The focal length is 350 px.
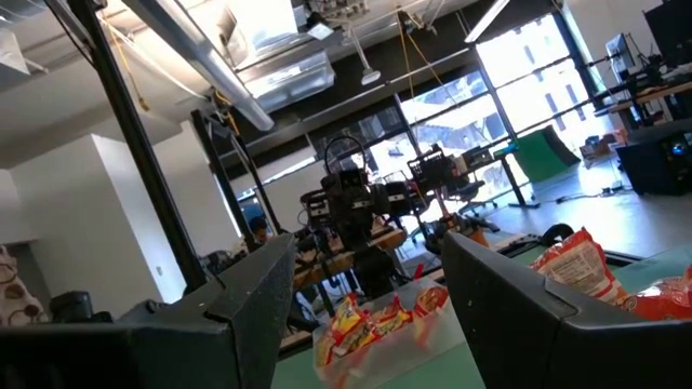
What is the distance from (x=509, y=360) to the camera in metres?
0.07

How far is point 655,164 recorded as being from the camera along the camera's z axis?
2.98m

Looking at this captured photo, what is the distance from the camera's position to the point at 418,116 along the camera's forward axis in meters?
4.72

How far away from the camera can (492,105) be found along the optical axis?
4693 millimetres

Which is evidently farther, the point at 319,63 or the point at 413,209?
the point at 319,63

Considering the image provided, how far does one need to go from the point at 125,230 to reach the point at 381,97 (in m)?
3.36

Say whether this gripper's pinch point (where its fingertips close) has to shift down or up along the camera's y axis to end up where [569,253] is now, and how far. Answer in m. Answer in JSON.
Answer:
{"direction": "down", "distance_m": 0.049}

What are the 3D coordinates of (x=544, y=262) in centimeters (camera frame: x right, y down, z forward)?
(23.1, 7.7, 40.4)

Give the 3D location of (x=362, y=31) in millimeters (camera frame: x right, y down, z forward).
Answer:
(229, -1934, 4189)

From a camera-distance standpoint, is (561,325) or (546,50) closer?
(561,325)

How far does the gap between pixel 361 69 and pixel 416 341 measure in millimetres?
4571

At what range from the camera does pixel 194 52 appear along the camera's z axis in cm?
261.6

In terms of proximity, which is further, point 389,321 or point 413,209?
point 413,209

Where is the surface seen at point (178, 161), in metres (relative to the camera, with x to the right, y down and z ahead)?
(-1.826, -0.370, 3.921)

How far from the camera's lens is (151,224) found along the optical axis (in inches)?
145.48

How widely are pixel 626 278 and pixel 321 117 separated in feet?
14.76

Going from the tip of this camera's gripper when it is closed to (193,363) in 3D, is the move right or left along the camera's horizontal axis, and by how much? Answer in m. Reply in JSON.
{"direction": "left", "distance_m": 0.030}

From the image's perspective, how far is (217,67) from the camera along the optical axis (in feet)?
9.58

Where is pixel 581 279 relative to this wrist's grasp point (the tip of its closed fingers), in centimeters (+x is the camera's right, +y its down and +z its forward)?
(25.4, 7.5, 28.0)

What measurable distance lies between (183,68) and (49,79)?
1055 mm

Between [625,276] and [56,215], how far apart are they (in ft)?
14.15

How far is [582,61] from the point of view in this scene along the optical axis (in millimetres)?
4460

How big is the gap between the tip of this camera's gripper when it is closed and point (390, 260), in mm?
650

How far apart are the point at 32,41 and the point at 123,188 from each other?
1.44 metres

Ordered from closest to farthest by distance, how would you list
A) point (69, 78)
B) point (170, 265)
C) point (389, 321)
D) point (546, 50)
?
1. point (389, 321)
2. point (69, 78)
3. point (170, 265)
4. point (546, 50)

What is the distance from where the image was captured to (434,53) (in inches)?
184.74

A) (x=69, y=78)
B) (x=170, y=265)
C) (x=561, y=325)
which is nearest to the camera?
(x=561, y=325)
